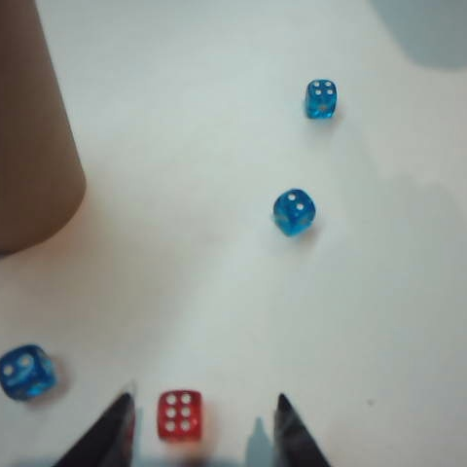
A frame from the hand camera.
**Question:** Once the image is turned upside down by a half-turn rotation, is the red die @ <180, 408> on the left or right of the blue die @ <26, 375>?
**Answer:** left

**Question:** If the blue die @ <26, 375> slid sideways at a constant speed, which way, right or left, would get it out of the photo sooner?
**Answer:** left

